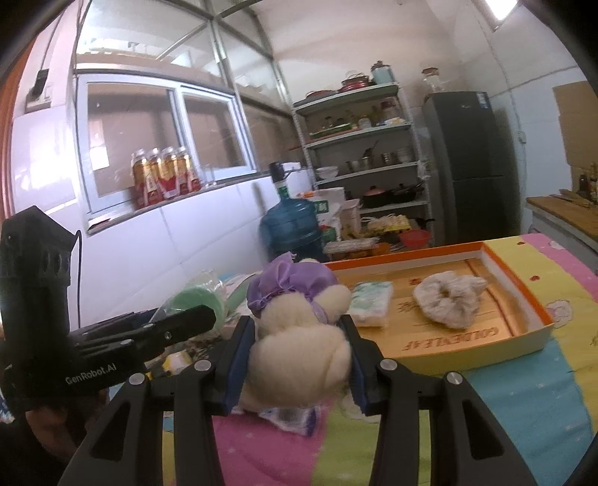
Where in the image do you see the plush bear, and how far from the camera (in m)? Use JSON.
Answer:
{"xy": [299, 351], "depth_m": 0.090}

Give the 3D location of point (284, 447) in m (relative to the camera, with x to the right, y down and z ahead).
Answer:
(-0.010, 0.158, 0.147)

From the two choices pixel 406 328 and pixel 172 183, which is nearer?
pixel 406 328

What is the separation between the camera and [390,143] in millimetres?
1857

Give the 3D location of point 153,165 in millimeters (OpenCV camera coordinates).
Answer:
(-447, -299, 569)

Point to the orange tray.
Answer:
[531, 307]

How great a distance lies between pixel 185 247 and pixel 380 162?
1.93 m

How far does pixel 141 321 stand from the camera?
15.5 centimetres

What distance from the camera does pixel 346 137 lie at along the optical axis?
1744 mm

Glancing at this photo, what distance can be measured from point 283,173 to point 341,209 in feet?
1.70

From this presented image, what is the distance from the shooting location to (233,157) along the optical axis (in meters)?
1.17

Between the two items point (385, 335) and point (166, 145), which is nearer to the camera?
point (385, 335)

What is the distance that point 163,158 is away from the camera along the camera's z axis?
0.61m

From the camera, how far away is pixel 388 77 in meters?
1.35

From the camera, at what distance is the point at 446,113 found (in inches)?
46.41

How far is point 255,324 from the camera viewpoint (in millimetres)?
115

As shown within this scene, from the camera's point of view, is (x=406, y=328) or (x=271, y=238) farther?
(x=271, y=238)

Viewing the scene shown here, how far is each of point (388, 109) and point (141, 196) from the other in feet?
7.01

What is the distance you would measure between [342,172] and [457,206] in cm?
107.5
